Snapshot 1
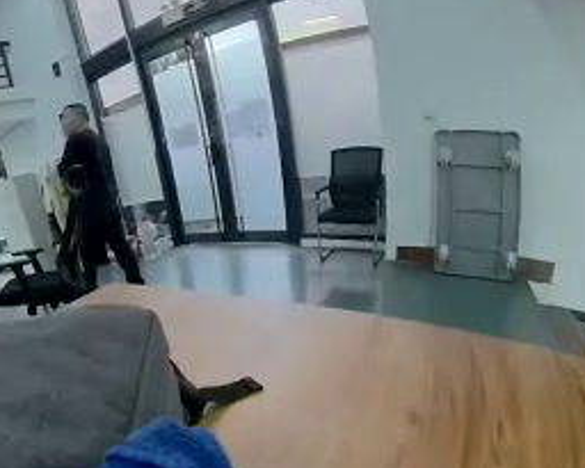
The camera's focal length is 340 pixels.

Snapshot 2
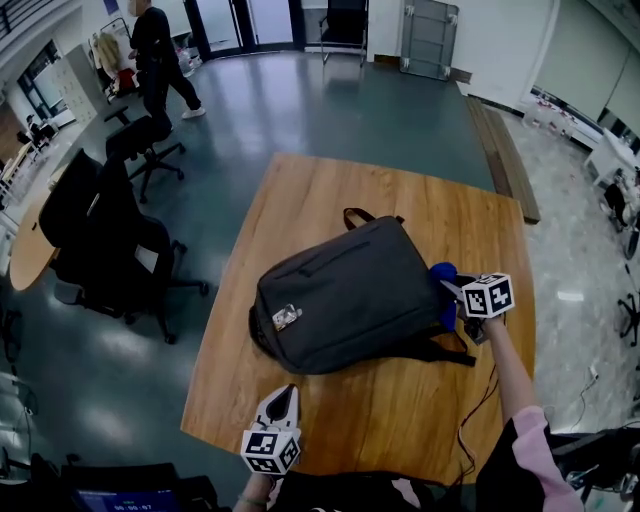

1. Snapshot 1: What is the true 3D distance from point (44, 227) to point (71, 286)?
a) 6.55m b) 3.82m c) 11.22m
b
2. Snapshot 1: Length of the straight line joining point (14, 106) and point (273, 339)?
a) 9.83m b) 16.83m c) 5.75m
c
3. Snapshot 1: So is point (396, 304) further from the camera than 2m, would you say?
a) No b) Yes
b
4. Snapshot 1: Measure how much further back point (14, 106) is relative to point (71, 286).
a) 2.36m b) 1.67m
a
